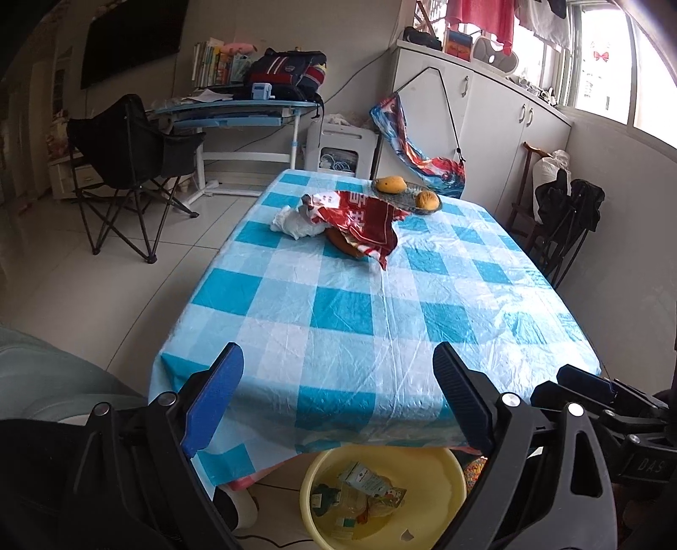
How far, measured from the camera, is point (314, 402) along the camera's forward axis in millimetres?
164

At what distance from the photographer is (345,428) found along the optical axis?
179 millimetres

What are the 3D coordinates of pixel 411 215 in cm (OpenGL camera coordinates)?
(13.3, 10.7, -44.5)

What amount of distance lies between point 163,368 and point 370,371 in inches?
6.37

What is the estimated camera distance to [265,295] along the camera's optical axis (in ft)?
0.773

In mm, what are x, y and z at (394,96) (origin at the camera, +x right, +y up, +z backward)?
(278, 861, -1022)

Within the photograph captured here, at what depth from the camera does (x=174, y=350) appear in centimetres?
16.7

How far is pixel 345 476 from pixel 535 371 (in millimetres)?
343

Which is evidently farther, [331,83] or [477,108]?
[331,83]

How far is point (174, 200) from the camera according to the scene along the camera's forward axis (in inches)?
44.38

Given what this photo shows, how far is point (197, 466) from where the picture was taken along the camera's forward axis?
176 millimetres

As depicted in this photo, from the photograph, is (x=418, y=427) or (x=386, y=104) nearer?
(x=418, y=427)

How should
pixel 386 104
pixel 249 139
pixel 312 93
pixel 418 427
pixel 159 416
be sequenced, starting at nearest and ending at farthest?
pixel 159 416
pixel 418 427
pixel 312 93
pixel 386 104
pixel 249 139

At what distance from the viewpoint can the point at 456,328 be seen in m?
0.233

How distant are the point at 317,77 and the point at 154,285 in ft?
3.543

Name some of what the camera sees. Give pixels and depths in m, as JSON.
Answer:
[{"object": "yellow basin", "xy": [448, 465], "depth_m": 0.267}, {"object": "desk", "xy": [236, 113], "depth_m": 0.956}, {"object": "black folding chair", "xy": [130, 169], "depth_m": 0.623}, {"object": "red crumpled snack wrapper", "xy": [364, 218], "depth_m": 0.313}, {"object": "blue-checked table", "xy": [346, 313], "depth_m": 0.233}, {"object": "white crumpled tissue", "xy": [294, 222], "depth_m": 0.306}]

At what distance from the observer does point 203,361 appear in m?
0.166

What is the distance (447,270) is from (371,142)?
1096 mm
